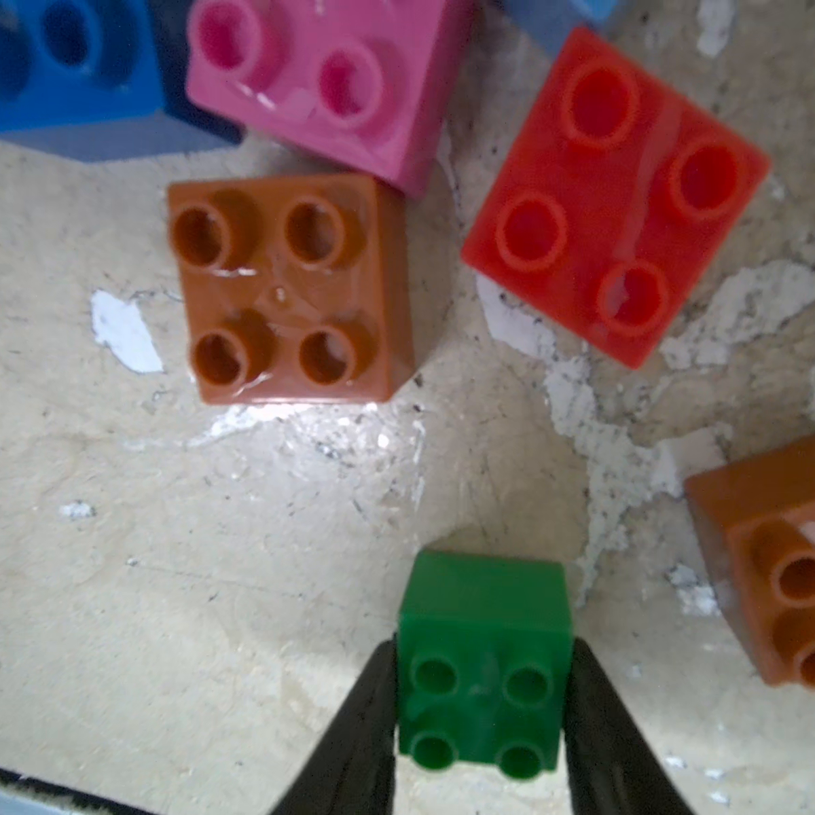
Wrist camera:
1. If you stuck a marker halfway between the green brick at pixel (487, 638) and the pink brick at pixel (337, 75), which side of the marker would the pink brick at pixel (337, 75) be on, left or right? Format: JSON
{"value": "left"}
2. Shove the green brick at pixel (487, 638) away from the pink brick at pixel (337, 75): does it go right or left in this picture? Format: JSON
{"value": "right"}
